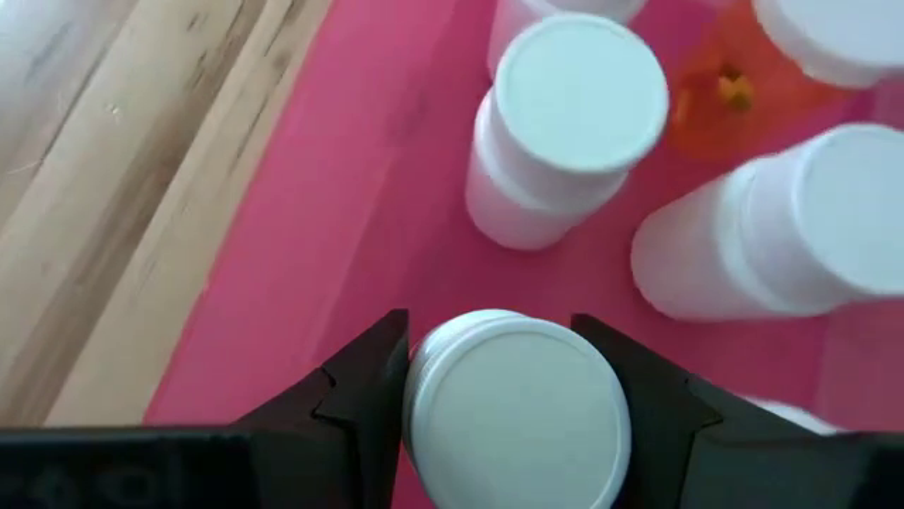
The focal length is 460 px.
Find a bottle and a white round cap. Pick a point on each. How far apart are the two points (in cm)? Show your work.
Bottle: pixel (777, 245), depth ≈ 9.6 cm
White round cap: pixel (824, 209), depth ≈ 9.0 cm
Difference across the image ≈ 0.9 cm
Depth difference = 9.6 - 9.0 = 0.6 cm
Straight-line distance = sqrt(difference across the image^2 + depth difference^2) = sqrt(0.9^2 + 0.6^2) = 1.1 cm
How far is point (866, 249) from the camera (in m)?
0.089
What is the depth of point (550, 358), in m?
0.075
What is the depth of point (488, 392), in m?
0.074
